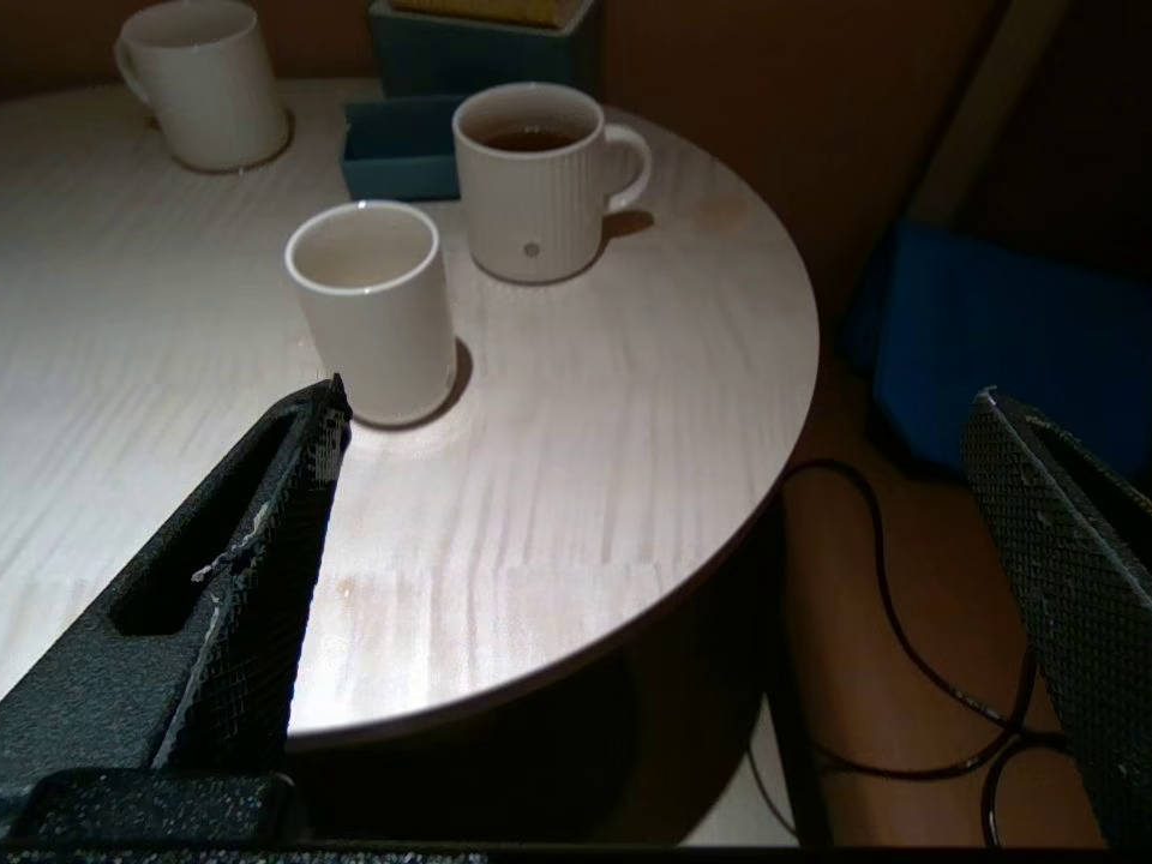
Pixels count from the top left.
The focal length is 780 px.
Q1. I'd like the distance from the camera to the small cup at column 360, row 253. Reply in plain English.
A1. The camera is 16 inches from the small cup at column 360, row 253.

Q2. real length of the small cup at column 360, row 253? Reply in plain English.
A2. Around 4 inches long.

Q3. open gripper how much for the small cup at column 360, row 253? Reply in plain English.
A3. About 3 inches.

